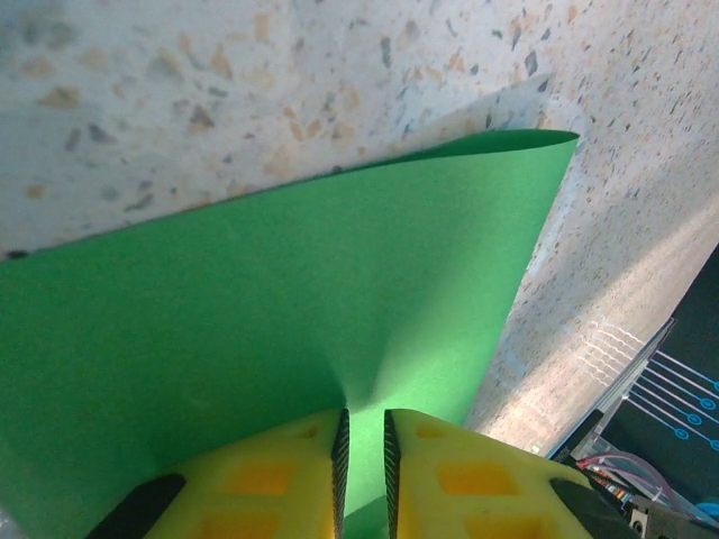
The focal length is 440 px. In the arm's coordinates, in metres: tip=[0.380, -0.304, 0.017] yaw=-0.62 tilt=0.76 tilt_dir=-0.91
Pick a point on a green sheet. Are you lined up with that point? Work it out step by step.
Green sheet: pixel (163, 339)
Going straight down, the gripper lands at: (356, 420)
Error right in the picture ≈ -0.028 m
Error up in the picture ≈ 0.045 m
Picture right, in the arm's axes = (cos(yaw), sin(yaw)) = (cos(-0.62), sin(-0.62)) = (0.814, -0.581)
Picture up, in the arm's axes = (-sin(yaw), cos(yaw)) = (0.581, 0.814)
Move = error right * picture right + error up * picture up = -0.028 * (0.814, -0.581) + 0.045 * (0.581, 0.814) = (0.003, 0.053) m
Target = tip + move = (0.380, -0.304) + (0.003, 0.053) = (0.383, -0.251) m
Distance to move = sqrt(0.003^2 + 0.053^2) = 0.053 m
Lined up (within 0.02 m)? 0.053 >= 0.02, so no
